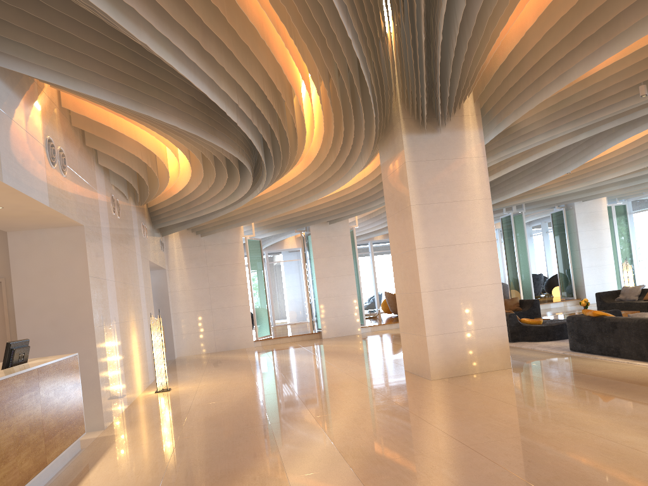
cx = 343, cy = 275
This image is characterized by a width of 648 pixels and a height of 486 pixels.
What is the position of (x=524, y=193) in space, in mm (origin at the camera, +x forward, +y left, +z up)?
(17084, -5525, 2479)

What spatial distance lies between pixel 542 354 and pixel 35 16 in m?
8.09

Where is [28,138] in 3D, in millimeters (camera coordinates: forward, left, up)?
(5366, 3009, 1305)

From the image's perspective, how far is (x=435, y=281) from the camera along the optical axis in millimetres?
8010

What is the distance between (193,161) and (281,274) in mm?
13549

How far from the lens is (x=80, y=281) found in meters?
7.11

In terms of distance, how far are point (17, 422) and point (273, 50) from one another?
4176 millimetres

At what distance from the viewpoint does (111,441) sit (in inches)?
251

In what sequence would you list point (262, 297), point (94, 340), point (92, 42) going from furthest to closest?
point (262, 297) → point (94, 340) → point (92, 42)

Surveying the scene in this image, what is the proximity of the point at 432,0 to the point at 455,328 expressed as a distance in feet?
14.9

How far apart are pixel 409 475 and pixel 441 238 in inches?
178

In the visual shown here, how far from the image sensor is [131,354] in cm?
947

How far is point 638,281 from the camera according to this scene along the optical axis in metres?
20.3

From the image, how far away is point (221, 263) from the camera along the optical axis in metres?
17.1

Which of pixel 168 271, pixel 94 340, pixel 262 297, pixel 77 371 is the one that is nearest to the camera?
pixel 77 371

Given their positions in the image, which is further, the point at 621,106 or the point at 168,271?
the point at 168,271

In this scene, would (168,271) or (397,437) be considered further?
(168,271)

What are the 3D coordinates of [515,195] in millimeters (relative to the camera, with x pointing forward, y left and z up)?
(17409, -5335, 2468)

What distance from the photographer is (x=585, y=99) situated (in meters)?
8.17

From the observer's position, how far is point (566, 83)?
6579 mm

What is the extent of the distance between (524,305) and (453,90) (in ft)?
31.0

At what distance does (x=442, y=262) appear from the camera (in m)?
8.05

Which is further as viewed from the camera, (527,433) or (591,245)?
(591,245)
